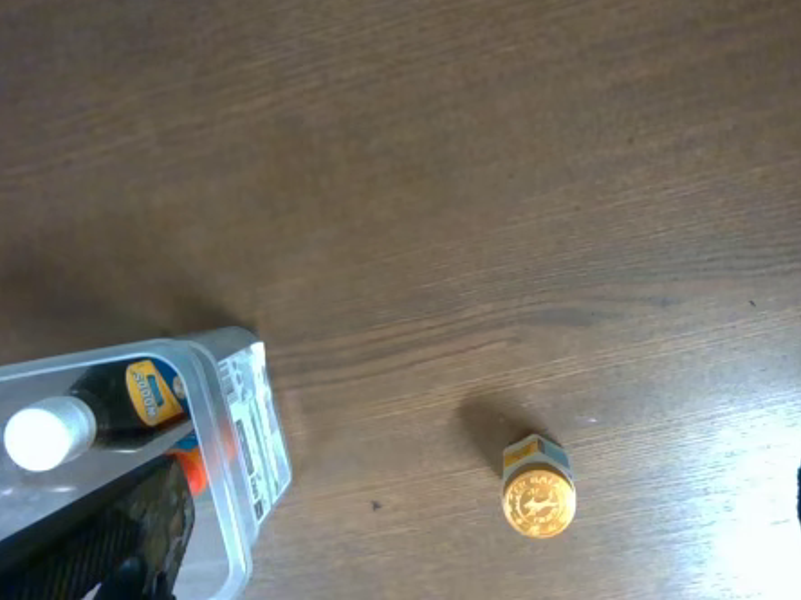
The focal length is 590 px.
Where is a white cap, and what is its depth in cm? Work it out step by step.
Location: (49, 431)
Endpoints: (36, 405), (64, 461)
Span in pixels = √((64 − 36)² + (461 − 405)²) = 63 px
Actual span ≈ 2.8 cm
Distance from the camera = focal length × actual span ÷ span in pixels = 590 × 2.8 ÷ 63 = 26.2 cm
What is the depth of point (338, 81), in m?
0.35
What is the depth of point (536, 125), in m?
0.34
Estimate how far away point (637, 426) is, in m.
0.36
